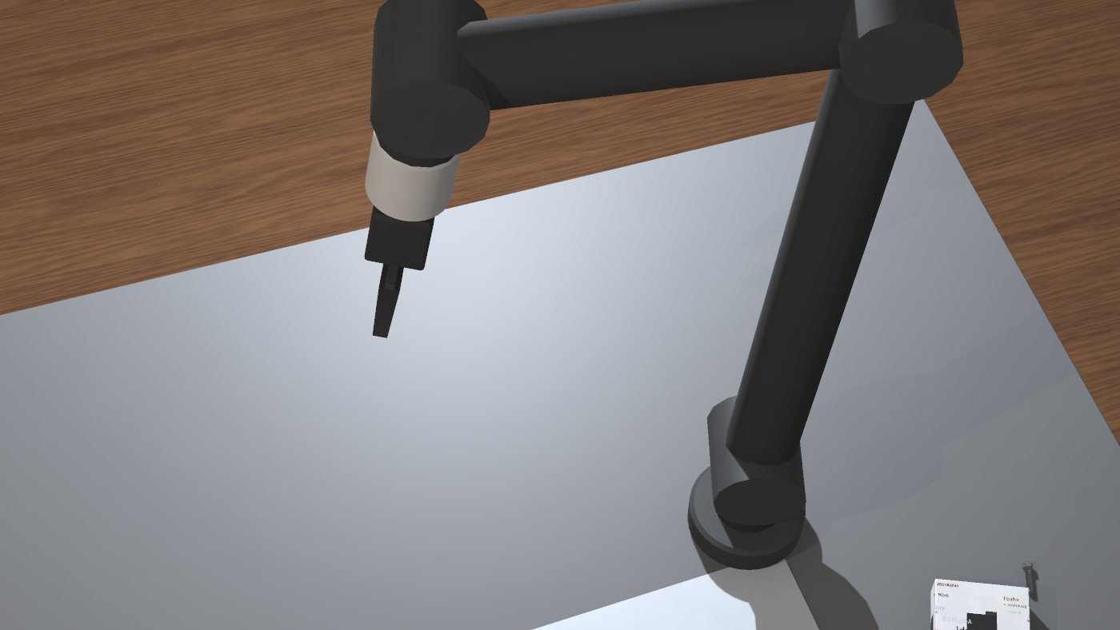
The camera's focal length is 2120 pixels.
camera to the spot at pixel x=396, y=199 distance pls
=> 1.66m.
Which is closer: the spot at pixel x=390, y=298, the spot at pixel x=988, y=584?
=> The spot at pixel x=390, y=298.
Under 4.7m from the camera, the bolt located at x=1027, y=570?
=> Yes.
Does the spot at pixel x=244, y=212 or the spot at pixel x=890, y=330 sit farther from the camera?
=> The spot at pixel x=244, y=212.
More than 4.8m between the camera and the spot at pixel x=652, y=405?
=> No.
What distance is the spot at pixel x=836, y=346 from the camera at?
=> 2.26m.
